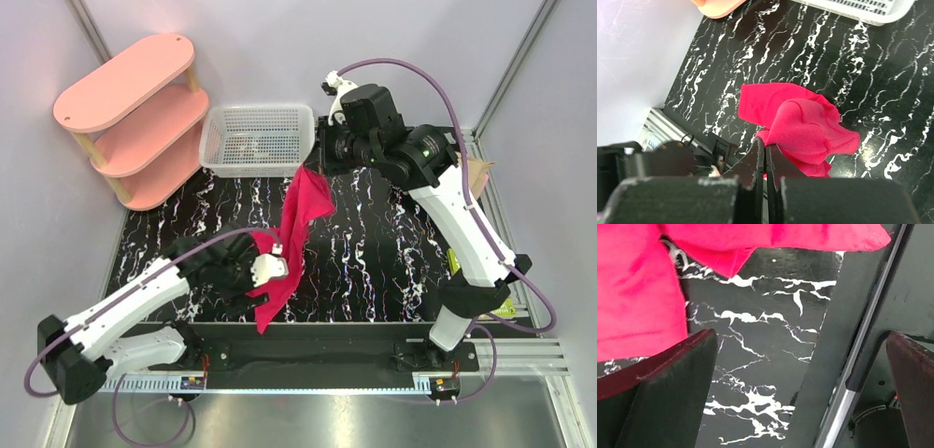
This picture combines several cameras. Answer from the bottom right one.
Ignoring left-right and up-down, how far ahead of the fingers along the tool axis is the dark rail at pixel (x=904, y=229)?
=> 11.8cm
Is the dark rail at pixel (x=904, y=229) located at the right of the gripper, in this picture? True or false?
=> true
